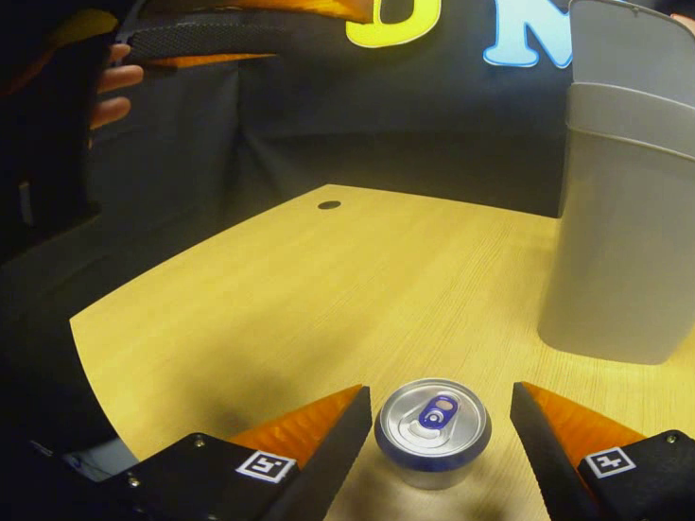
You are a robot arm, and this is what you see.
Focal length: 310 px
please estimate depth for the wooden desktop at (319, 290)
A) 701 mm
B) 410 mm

B

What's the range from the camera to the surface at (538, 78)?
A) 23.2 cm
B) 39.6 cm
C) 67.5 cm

B

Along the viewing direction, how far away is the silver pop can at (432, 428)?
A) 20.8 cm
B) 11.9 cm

B

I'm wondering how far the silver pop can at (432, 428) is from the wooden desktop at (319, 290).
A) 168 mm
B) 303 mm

B

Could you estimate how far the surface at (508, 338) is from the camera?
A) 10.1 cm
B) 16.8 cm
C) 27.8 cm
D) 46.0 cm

C

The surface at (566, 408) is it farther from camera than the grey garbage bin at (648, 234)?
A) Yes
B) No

B

